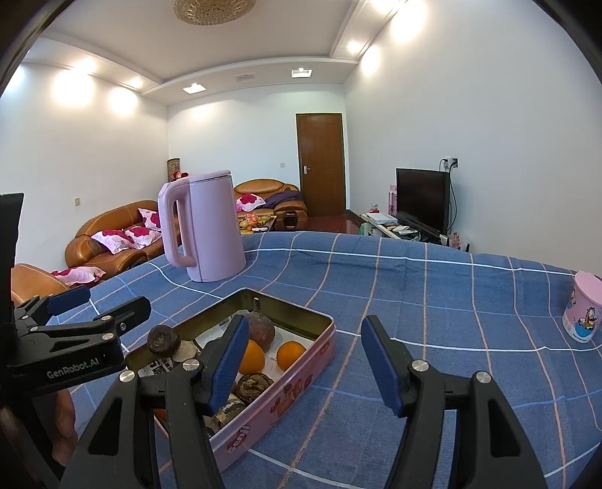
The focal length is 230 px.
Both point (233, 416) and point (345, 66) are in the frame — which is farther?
point (345, 66)

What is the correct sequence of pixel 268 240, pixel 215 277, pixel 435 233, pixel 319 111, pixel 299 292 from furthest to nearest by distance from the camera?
1. pixel 319 111
2. pixel 435 233
3. pixel 268 240
4. pixel 215 277
5. pixel 299 292

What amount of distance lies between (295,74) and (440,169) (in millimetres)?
3270

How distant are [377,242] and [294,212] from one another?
2.987m

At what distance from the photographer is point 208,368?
3.01 inches

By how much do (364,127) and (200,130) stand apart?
9.905ft

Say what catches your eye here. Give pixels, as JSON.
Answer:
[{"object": "pink cartoon cup", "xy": [581, 310]}]

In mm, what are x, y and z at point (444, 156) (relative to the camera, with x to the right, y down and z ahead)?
(1075, -786, 1403)

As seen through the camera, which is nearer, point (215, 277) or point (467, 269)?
point (467, 269)

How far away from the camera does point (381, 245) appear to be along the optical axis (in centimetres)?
41.1

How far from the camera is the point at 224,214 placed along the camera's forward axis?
0.423 m

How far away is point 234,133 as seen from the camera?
3740 millimetres

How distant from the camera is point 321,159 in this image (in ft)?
13.333

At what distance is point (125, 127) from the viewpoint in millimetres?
2343

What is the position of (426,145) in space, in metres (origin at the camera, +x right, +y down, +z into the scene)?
(1.058, -0.979, 1.605)

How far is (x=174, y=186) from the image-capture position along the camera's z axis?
1.131ft

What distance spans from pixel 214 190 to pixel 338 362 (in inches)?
13.96

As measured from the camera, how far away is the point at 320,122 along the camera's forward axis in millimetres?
3805
